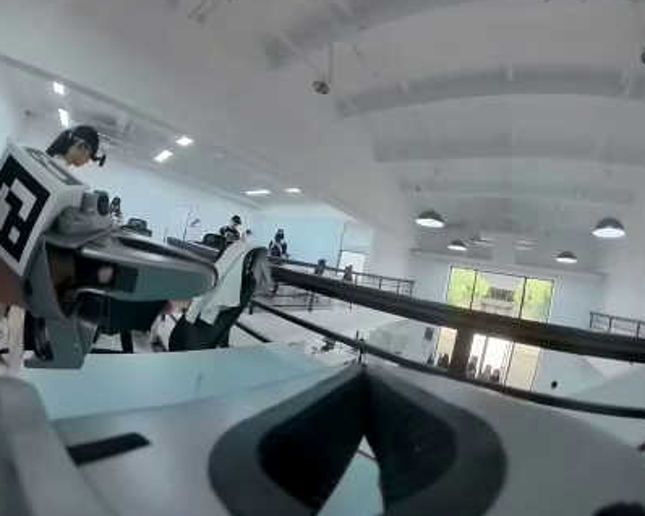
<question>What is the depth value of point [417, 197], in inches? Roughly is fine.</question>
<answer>230 in</answer>
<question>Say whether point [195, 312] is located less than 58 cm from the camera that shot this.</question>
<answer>no</answer>
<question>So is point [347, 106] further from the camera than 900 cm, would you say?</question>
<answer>no</answer>
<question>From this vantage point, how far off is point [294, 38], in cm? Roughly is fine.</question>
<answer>250 cm</answer>
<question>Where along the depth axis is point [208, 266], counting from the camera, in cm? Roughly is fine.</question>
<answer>19 cm</answer>
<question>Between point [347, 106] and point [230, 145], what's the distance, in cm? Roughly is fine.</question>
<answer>222 cm</answer>
